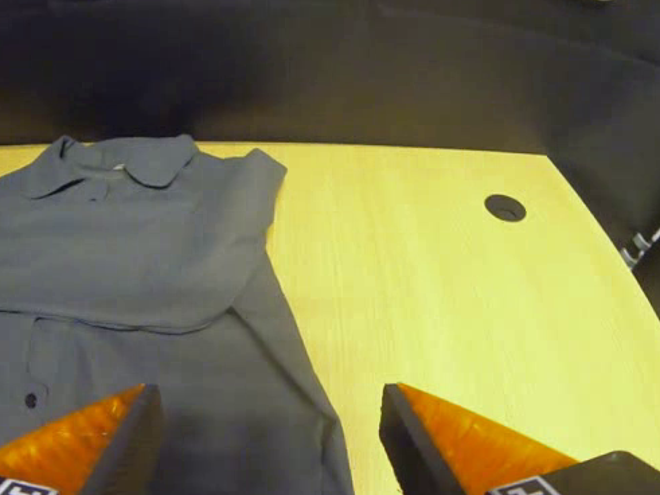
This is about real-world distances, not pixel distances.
Report the point-to-point distance between the spot at (405, 394) and the spot at (39, 230).
around 44.0 cm
depth of the spot at (508, 304)
around 39.2 cm
What depth would a depth sensor at the camera report for the spot at (631, 170)?
around 55.8 cm
Given the spot at (59, 433) and the spot at (405, 394), return the one farther from the camera.
the spot at (405, 394)
Please tell me the depth of the spot at (4, 350) as seen from the camera.
around 27.7 cm
Tell me the distance between the camera and the spot at (39, 230).
around 39.9 cm
